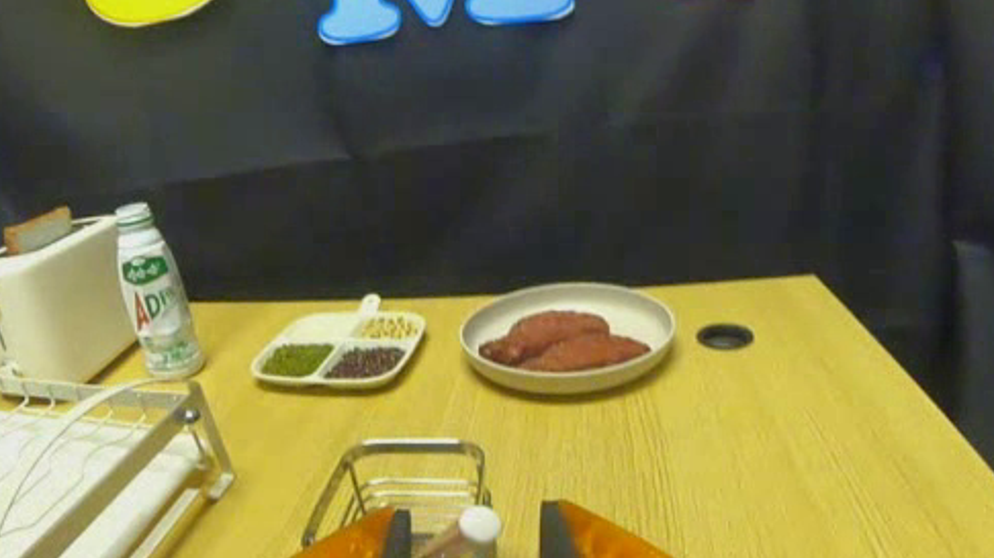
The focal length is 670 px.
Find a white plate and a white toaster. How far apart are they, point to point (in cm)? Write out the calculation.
White plate: pixel (637, 315), depth ~ 64.8 cm
White toaster: pixel (37, 295), depth ~ 55.1 cm
Offset in the image plane ~ 58.6 cm
Depth offset = 64.8 - 55.1 = 9.7 cm
Distance = sqrt(offset in the image plane**2 + depth offset**2) = sqrt(58.6**2 + 9.7**2) = 59.4 cm
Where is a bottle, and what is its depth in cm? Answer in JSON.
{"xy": [156, 295], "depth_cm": 59.6}
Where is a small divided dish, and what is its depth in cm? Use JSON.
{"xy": [338, 352], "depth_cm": 63.2}
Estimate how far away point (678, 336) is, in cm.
63.4
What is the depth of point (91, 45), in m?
0.837
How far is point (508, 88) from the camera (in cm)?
87.4
